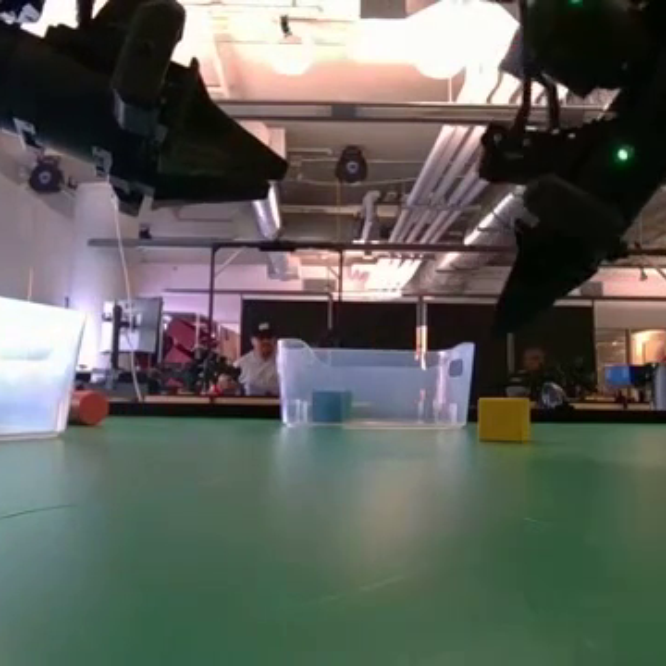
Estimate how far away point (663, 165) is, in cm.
36.4
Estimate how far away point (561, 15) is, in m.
0.36
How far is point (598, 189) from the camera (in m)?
0.37
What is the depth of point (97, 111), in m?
0.33
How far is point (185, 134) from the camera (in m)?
0.33
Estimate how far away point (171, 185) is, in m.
0.38
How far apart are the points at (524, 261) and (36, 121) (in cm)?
29.2
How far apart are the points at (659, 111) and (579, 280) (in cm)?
11.1
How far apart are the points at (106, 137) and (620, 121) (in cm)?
30.5
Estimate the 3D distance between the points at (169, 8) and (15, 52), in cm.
9.8
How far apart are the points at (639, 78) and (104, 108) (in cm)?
31.3
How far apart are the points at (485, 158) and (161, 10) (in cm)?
22.6
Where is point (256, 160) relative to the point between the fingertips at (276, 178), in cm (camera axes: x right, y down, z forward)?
-1.0, -0.3, -3.0
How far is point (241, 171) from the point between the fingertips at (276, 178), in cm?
3.9
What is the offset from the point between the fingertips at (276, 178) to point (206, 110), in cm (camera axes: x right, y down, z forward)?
-3.6, -2.6, -4.6
